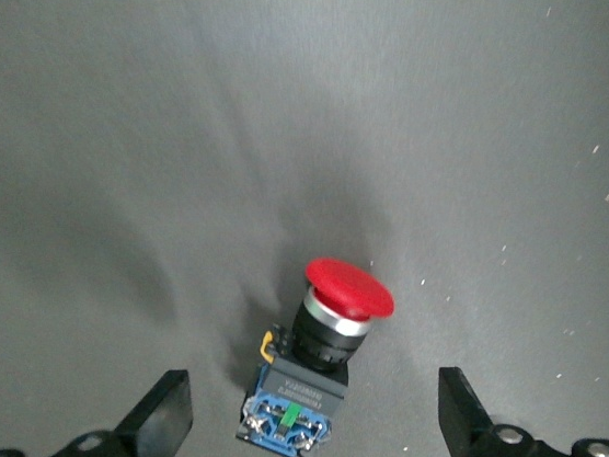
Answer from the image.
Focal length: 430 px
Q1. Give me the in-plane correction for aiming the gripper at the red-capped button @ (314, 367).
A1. Left: 0.001 m, up: 0.010 m

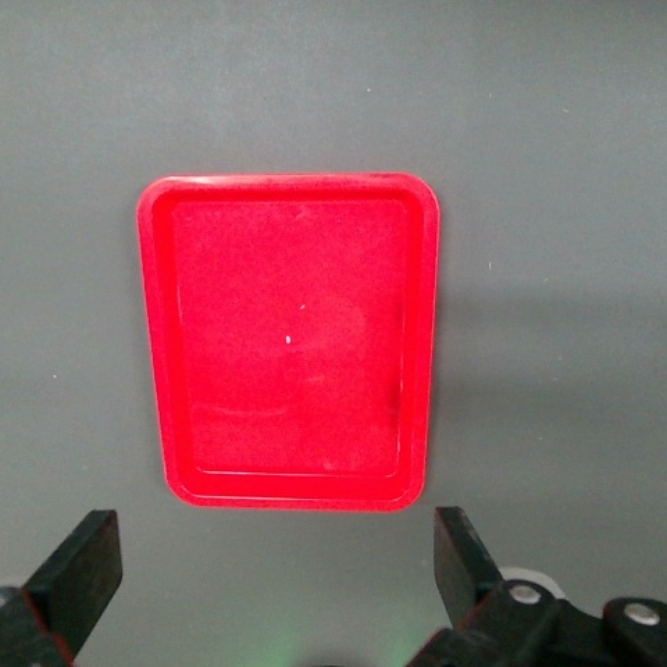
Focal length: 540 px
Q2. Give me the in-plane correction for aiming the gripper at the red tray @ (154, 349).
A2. Left: 0.143 m, up: 0.021 m

